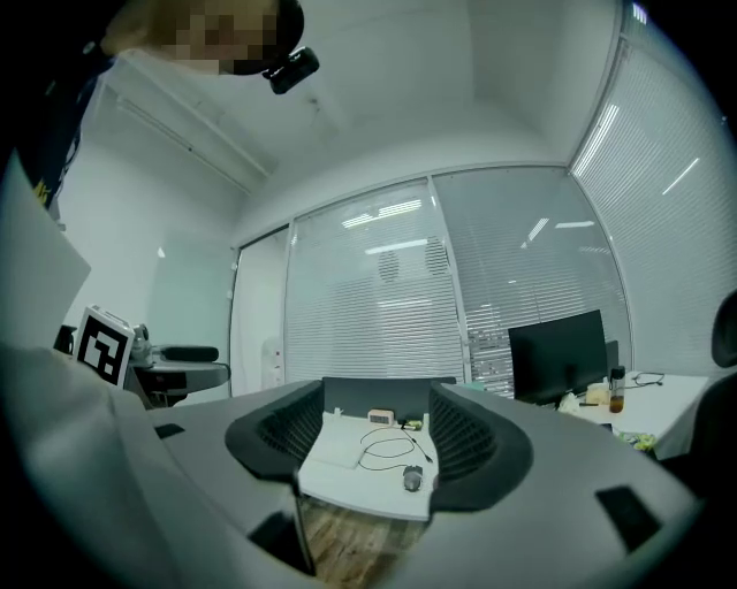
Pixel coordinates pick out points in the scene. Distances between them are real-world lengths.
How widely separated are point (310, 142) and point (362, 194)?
1.412 meters

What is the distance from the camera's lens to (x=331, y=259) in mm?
1339

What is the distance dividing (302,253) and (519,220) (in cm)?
170.8

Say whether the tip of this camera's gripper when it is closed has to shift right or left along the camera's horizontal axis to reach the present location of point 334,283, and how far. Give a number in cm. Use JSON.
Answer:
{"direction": "left", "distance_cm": 25.7}

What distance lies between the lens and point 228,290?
1.742m

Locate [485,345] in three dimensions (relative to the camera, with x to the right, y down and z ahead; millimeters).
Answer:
(651, 279, 865)

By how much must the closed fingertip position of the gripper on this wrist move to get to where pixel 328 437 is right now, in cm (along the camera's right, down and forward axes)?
(-20.1, 66.1, 62.3)

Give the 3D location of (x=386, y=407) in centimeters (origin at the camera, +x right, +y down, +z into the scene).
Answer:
(9.6, 65.6, 92.5)

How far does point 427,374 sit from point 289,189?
227.4 centimetres

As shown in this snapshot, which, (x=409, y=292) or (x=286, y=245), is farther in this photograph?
(x=286, y=245)

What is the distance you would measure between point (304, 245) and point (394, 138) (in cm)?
141.8

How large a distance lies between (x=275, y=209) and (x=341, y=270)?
1250 mm

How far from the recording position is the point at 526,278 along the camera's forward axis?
0.849 meters

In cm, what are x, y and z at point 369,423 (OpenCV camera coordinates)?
(-0.6, 74.2, 88.5)

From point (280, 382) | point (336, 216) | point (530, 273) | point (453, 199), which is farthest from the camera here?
point (336, 216)

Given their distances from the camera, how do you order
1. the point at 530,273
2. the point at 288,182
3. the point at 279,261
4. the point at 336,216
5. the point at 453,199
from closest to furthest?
the point at 530,273 → the point at 453,199 → the point at 336,216 → the point at 279,261 → the point at 288,182

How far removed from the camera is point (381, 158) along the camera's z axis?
54.66 inches

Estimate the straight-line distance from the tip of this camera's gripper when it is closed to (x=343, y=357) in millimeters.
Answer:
1099

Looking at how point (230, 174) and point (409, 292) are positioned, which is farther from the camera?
point (230, 174)

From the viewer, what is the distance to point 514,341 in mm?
683

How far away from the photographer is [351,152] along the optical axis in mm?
1547

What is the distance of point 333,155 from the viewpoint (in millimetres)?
1634

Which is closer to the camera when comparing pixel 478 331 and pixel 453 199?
pixel 478 331

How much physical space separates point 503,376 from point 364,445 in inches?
32.27

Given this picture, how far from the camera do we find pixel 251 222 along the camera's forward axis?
1.863 metres

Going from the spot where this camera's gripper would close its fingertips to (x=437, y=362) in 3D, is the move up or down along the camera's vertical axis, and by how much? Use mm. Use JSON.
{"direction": "down", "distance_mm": 333}

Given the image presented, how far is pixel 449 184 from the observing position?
113.7 centimetres
